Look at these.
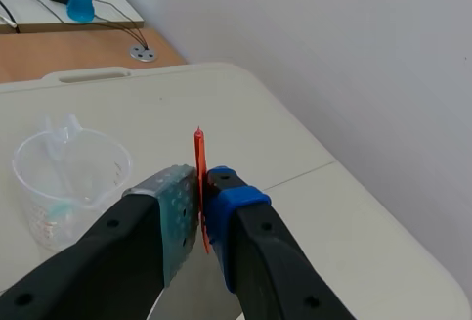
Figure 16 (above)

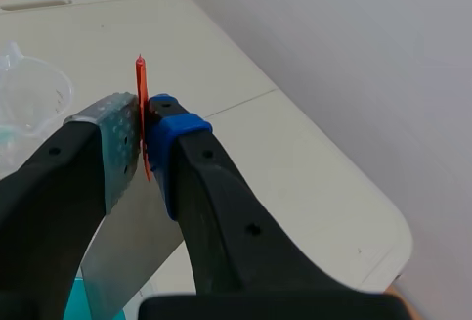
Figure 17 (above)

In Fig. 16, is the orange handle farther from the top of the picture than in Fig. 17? yes
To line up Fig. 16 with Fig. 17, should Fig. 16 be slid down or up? up
